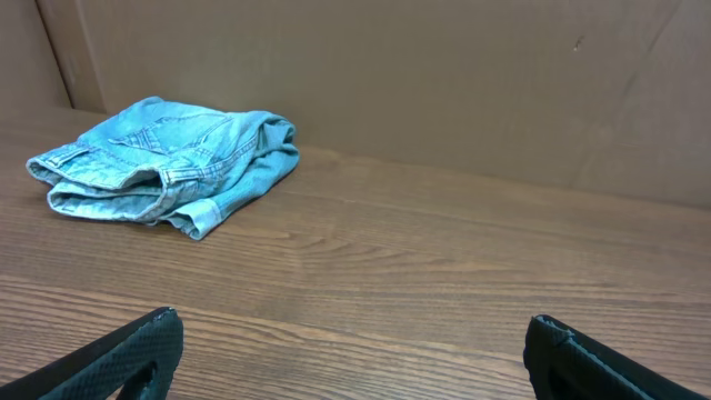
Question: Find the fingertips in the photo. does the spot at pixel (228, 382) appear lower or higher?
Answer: In the photo, the spot at pixel (228, 382) appears lower than the fingertips.

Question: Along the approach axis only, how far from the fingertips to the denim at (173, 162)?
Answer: That'd be 268 millimeters.

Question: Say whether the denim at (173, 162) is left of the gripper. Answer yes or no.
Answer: Yes.

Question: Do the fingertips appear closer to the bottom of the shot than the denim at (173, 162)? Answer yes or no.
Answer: Yes.

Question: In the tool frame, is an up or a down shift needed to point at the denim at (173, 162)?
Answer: Shift down.

